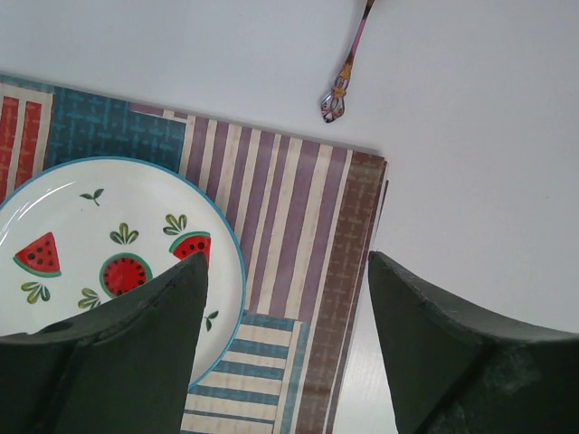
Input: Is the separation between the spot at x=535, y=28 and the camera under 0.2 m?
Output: no
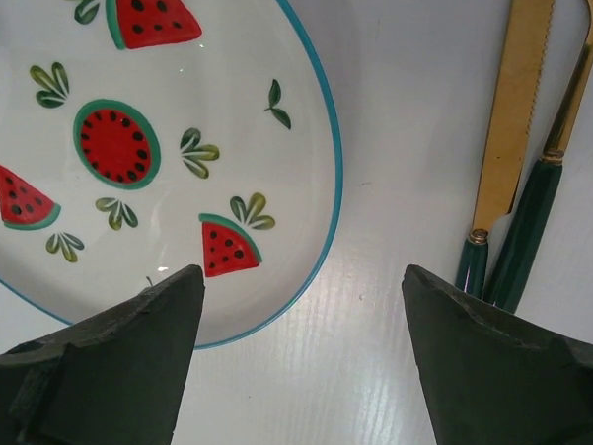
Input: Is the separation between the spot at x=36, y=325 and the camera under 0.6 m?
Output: yes
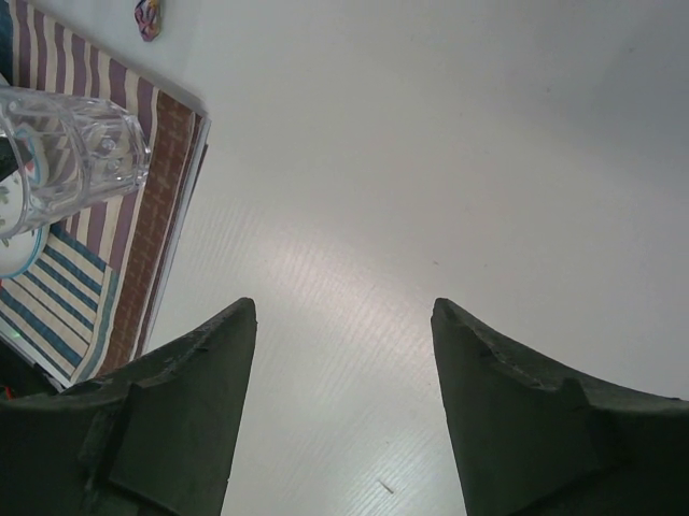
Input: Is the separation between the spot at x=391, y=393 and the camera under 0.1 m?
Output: no
